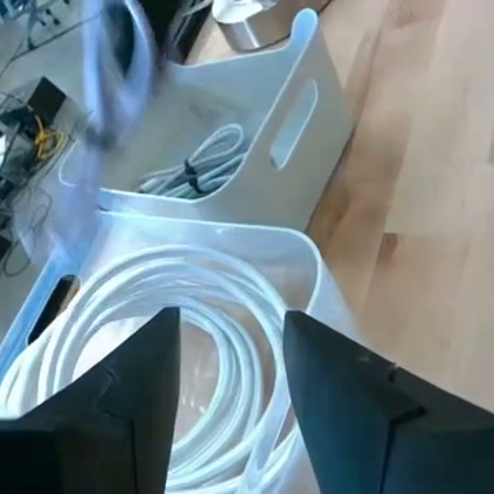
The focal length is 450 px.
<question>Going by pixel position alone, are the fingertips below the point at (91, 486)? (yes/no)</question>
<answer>no</answer>
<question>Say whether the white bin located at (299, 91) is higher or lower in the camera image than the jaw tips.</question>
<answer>higher</answer>
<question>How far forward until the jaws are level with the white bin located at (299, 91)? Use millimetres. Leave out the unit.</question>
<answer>157</answer>
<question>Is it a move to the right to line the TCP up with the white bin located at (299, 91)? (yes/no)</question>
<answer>yes</answer>
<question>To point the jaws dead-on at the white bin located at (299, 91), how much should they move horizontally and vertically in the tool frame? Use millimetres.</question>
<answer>47 right and 55 up</answer>
